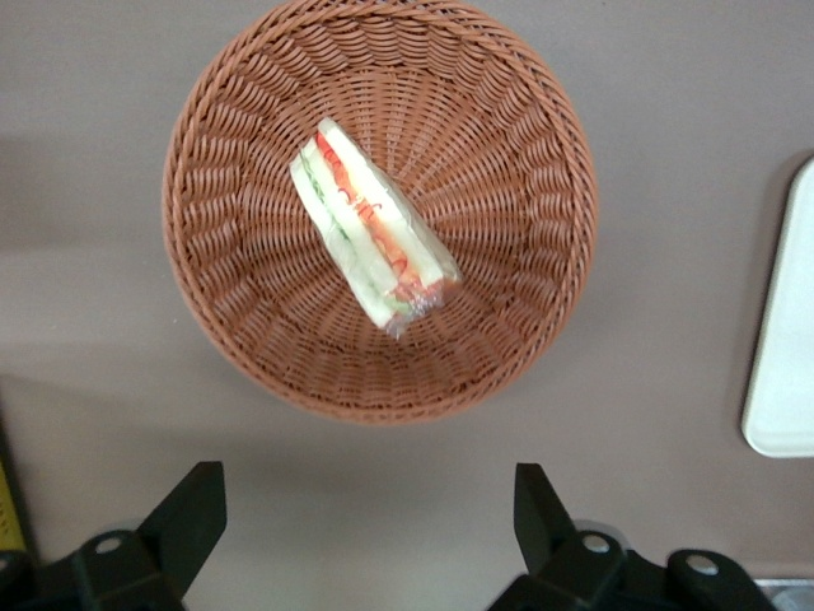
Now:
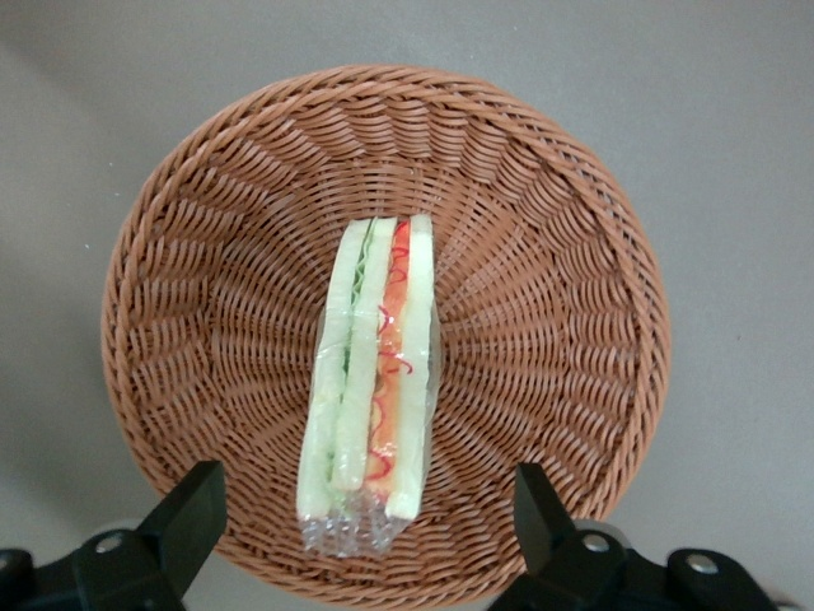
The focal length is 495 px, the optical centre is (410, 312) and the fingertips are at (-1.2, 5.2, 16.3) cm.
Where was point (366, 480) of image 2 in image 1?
[399, 278]
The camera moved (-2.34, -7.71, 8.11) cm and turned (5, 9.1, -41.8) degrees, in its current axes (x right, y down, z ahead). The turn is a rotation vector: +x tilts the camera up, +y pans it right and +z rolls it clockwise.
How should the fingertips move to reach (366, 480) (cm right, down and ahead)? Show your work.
Same point in image 1: (399, 278)
Lens distortion: small
Corrected for the turn = (399, 278) rotated by (-5, -9.1, 41.8) degrees = (337, 291)
Shift in y = 291 - 480 = -189 px
Pixels from centre = 291 - 312 = -21 px
Depth = (focal length * move down - pixels from centre * move ahead) / shift = (495 * (-7.71) - (-21) * 8.11) / (-189) = (-3816.45 - (-170.31)) / (-189) = -3646.14 / (-189) = 19.3 cm
Right of the camera = (x - centre x) * depth / focal length = (366 - 410) * 19.3 / 495 = -1.7 cm
Down from the camera = (y - centre y) * depth / focal length = (480 - 312) * 19.3 / 495 = 6.6 cm
From the fingertips = (right, down, depth) - fingertips = (-1.7, 6.6, 19.3) - (-1.2, 5.2, 16.3) = (-0.5, 1.4, 3.0) cm
Would closing now pinch that exact spot? no
